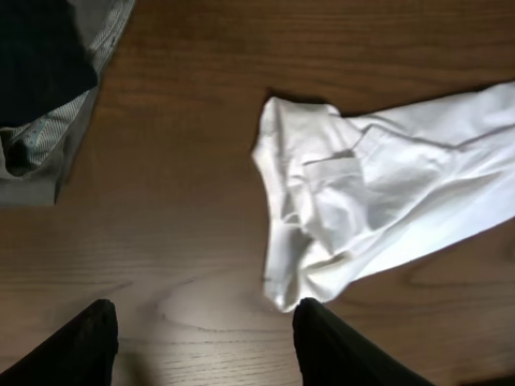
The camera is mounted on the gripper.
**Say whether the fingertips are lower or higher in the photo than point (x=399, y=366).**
Higher

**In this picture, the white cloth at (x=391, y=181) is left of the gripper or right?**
Right

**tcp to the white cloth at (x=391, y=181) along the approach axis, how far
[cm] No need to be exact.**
28 cm

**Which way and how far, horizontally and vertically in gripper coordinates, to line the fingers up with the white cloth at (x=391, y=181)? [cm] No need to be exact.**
21 cm to the right / 9 cm down

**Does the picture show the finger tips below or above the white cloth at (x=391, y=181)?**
Below

